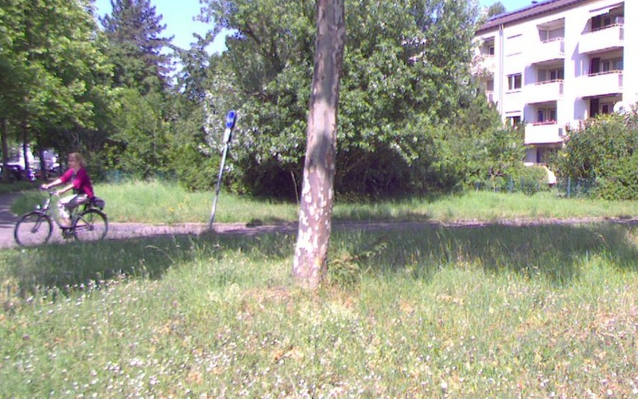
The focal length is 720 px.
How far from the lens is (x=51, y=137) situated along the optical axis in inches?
1637

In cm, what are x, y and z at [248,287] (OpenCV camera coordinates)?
(-75, 93, 810)

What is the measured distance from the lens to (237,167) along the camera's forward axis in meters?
30.9

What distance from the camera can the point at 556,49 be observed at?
1843 inches

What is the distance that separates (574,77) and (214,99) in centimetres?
2932

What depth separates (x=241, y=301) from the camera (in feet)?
23.3

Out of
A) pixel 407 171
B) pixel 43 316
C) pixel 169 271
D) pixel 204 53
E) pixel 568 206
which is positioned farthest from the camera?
pixel 204 53

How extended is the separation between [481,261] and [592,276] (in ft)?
6.48

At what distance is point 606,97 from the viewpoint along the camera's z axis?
44.9 metres

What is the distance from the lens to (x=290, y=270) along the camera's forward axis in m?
7.59

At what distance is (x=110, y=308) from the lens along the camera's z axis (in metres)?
7.31

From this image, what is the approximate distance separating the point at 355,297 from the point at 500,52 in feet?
164

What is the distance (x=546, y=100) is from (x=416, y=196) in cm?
2480

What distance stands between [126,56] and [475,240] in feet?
183

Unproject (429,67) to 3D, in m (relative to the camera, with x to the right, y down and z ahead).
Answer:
(3.72, -4.23, 23.62)

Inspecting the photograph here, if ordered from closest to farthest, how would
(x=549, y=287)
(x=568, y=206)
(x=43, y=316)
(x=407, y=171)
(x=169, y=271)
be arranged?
(x=43, y=316)
(x=549, y=287)
(x=169, y=271)
(x=568, y=206)
(x=407, y=171)

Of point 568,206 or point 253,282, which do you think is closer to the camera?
point 253,282

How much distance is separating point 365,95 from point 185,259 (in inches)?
536

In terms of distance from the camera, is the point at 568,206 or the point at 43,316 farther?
the point at 568,206

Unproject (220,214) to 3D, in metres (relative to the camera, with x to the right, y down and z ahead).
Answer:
(-2.63, 0.39, 20.10)

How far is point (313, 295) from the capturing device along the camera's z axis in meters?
7.41

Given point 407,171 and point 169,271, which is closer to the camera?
point 169,271

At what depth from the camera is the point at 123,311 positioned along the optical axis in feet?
23.6
